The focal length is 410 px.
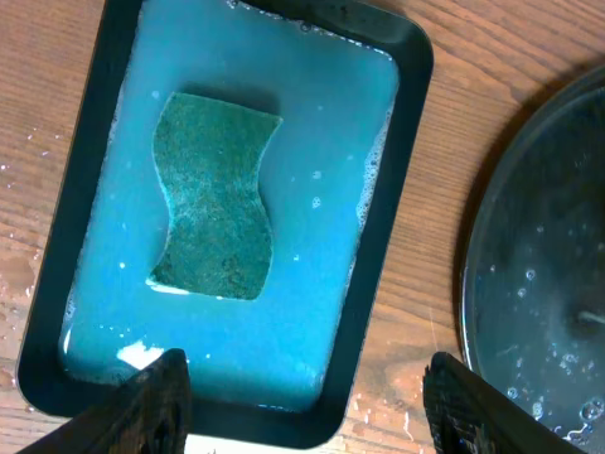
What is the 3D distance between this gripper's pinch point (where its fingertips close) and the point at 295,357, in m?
0.195

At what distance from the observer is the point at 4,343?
9.85 inches

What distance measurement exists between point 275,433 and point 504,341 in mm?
183

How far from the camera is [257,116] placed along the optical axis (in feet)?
0.809

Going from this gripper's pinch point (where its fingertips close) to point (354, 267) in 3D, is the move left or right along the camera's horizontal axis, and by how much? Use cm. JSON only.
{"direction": "right", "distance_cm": 3.6}

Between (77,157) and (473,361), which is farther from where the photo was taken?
(473,361)

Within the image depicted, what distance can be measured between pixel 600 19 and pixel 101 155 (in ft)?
1.246

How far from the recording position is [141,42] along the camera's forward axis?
25.0cm

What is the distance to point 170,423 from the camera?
0.277 feet

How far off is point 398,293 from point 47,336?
0.745ft

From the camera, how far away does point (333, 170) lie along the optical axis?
279 mm

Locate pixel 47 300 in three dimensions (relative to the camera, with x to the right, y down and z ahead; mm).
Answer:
(-144, 42, 231)

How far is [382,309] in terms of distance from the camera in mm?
295

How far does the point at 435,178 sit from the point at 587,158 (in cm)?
12.7

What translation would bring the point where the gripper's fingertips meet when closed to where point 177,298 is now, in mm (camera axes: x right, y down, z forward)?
(-81, 12, 169)

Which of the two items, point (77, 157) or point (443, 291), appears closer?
point (77, 157)

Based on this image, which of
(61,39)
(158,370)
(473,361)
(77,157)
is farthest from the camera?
(473,361)

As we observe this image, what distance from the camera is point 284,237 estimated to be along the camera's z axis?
27.6 cm

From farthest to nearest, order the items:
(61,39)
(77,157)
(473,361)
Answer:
(473,361) > (61,39) > (77,157)

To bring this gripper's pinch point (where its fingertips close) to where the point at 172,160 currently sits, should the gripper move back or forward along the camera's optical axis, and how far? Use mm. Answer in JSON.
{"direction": "forward", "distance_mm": 145}

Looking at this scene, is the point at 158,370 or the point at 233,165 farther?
the point at 233,165

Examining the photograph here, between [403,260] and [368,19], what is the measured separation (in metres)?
0.162

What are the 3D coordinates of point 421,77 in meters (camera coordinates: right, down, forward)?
(0.077, -0.097, 0.263)

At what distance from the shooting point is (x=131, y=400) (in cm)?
6.8

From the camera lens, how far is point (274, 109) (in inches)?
10.60

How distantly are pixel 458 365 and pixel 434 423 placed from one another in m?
0.016

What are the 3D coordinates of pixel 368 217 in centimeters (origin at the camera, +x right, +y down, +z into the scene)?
(4.6, -0.7, 28.4)
